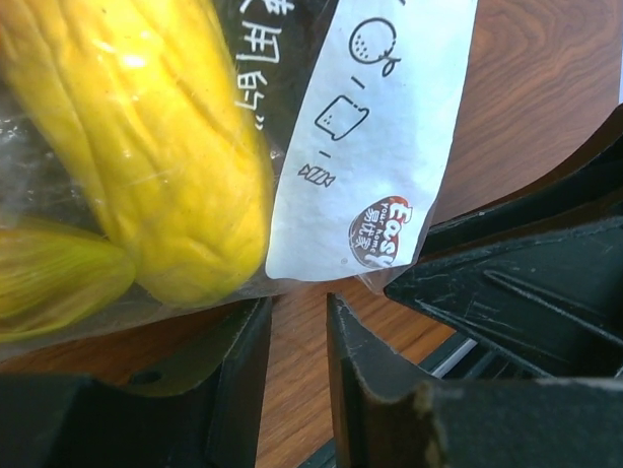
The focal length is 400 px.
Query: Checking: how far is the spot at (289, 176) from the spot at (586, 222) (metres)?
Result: 0.094
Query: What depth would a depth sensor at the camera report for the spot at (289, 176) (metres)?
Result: 0.116
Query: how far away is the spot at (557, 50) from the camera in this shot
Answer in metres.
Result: 0.299
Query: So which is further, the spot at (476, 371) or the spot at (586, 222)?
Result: spot at (476, 371)
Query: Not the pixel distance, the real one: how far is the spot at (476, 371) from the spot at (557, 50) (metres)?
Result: 0.252
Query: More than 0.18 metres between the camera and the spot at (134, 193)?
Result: no
